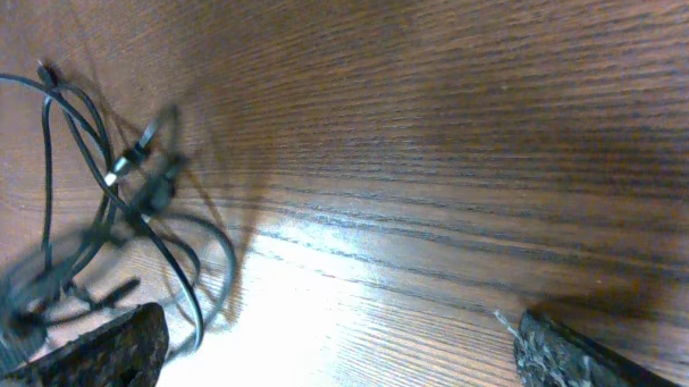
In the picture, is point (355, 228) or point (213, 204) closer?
point (355, 228)

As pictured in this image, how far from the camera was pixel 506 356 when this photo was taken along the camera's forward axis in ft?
0.337

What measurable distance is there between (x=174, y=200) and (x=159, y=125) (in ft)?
0.126

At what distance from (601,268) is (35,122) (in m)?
0.369

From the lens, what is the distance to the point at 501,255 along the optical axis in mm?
96

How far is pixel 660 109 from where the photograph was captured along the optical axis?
0.069 m

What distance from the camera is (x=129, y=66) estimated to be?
0.180 m

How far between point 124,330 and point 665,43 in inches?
4.73

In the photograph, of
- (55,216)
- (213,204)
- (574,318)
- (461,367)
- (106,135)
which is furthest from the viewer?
(55,216)

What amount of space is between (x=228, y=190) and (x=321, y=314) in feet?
0.215

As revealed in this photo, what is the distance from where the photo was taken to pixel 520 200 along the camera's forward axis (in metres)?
0.089

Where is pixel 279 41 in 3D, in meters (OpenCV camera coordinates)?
(-0.021, -0.050, 0.120)

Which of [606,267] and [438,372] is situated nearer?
[606,267]

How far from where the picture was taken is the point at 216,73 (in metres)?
0.143

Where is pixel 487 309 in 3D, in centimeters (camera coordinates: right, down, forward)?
(4.0, 3.2, 10.2)

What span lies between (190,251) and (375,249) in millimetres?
118

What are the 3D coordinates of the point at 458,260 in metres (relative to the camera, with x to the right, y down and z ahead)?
(0.032, 0.019, 0.104)

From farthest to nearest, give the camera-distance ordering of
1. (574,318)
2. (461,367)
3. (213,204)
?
1. (213,204)
2. (461,367)
3. (574,318)

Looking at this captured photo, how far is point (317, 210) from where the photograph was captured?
0.429 feet

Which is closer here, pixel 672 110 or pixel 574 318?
pixel 672 110

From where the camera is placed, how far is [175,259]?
202 millimetres

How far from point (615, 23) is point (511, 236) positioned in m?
0.051

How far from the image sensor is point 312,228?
0.442 ft
